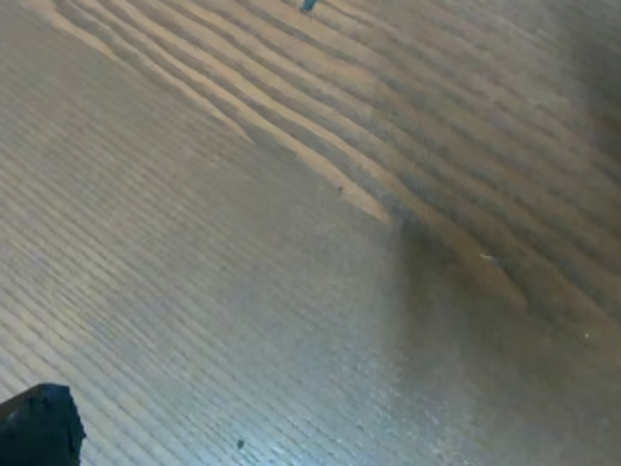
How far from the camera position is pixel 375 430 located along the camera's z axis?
237mm

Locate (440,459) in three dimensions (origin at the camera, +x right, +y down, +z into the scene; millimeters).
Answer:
(49, 84, 231)

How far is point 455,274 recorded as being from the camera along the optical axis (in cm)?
24.6

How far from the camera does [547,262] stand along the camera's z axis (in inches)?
9.46

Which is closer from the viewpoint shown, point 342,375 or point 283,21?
point 342,375

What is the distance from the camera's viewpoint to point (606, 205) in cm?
24.1

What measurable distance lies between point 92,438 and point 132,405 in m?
0.020

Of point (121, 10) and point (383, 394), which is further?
point (121, 10)

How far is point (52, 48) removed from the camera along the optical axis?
1.003ft

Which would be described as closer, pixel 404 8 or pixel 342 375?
pixel 342 375

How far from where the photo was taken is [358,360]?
24.5 centimetres

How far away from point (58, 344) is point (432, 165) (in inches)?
6.80

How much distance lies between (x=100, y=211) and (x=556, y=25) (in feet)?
0.715

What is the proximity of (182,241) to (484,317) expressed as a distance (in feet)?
0.423

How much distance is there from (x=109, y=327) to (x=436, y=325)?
13.4cm

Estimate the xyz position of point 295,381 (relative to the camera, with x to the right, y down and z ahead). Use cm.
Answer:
(-0.5, 5.8, 24.7)

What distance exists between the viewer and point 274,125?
27.5 centimetres

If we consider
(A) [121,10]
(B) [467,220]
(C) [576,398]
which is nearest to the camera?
(C) [576,398]

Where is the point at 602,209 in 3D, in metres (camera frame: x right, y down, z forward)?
(0.118, -0.010, 0.241)

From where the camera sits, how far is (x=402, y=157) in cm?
26.1

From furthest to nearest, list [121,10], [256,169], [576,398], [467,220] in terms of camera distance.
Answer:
[121,10] → [256,169] → [467,220] → [576,398]

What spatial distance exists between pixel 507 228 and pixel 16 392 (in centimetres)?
21.1

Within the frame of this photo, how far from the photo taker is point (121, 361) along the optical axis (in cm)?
26.1
